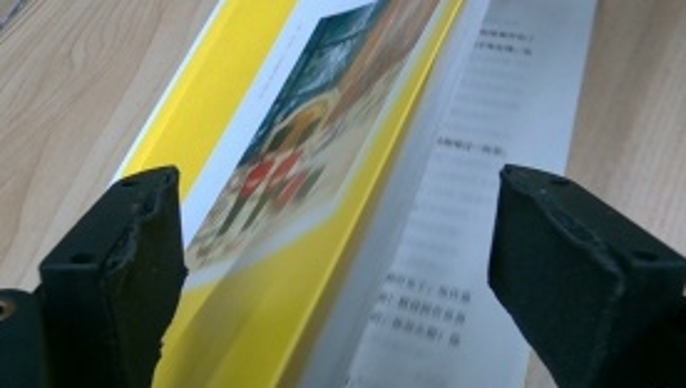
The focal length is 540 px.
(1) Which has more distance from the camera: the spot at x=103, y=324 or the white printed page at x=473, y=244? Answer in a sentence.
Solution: Of the white printed page at x=473, y=244 and the spot at x=103, y=324, the more distant from the viewpoint is the white printed page at x=473, y=244.
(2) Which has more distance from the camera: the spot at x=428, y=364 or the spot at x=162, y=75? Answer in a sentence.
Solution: Of the spot at x=162, y=75 and the spot at x=428, y=364, the more distant from the viewpoint is the spot at x=162, y=75.
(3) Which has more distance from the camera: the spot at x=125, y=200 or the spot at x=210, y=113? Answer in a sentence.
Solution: Of the spot at x=210, y=113 and the spot at x=125, y=200, the more distant from the viewpoint is the spot at x=210, y=113.
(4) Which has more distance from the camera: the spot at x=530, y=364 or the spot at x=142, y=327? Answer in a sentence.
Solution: Of the spot at x=142, y=327 and the spot at x=530, y=364, the more distant from the viewpoint is the spot at x=530, y=364.
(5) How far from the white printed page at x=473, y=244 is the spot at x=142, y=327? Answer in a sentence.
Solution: The 3D distance between the spot at x=142, y=327 and the white printed page at x=473, y=244 comes to 12.0 centimetres.
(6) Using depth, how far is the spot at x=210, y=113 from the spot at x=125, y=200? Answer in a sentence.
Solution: Measured point to point, the spot at x=210, y=113 and the spot at x=125, y=200 are 11.6 centimetres apart.
